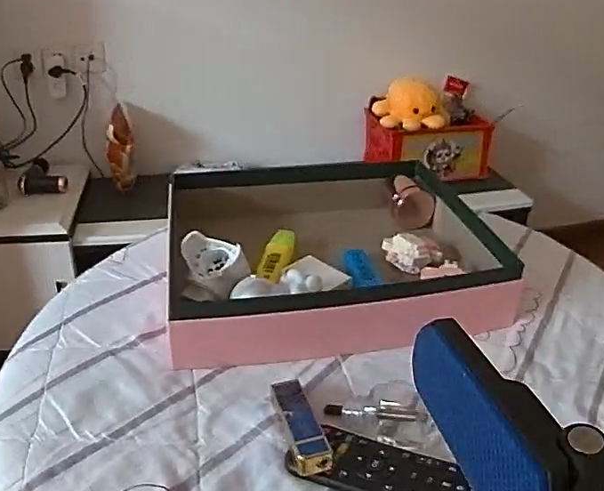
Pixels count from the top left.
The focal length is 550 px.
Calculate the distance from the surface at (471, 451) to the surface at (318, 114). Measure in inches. 58.8 in or so.
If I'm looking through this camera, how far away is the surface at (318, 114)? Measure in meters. It's 1.528 m away.
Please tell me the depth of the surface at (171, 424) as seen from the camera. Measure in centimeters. It's 33.9 cm away.
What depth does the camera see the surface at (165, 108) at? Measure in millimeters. 1416 mm.
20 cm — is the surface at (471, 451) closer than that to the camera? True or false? True.
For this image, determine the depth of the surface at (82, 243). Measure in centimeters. I'd say 115.9 cm.
